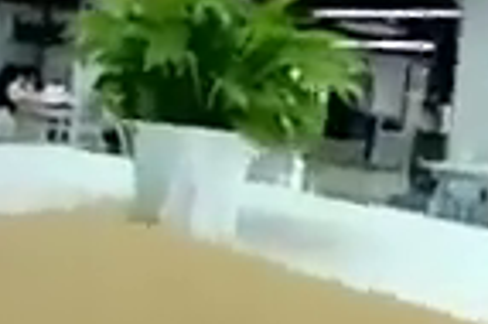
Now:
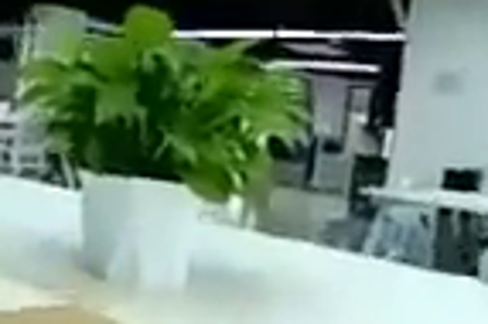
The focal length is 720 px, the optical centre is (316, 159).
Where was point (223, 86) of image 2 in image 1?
[273, 34]
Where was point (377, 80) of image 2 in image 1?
[434, 56]
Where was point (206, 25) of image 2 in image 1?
[259, 4]
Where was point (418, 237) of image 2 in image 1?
[476, 210]
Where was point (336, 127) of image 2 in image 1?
[395, 106]
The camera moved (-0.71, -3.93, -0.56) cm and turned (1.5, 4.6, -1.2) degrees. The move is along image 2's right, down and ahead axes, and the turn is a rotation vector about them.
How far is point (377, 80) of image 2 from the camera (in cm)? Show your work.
Same point in image 1: (434, 56)
Lens distortion: small
Without the rotation = (434, 56) rotated by (-1.5, -4.6, 1.2) degrees = (377, 78)
Disparity in y = 78 - 80 = -2 px, too small to triangulate
Estimated depth: about 529.7 cm
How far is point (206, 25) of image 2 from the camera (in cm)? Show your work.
Same point in image 1: (259, 4)
Lens distortion: small
Without the rotation = (259, 4) rotated by (-1.5, -4.6, 1.2) degrees = (204, 20)
Disparity in y = 20 - 25 = -5 px, too small to triangulate
Estimated depth: about 535.5 cm
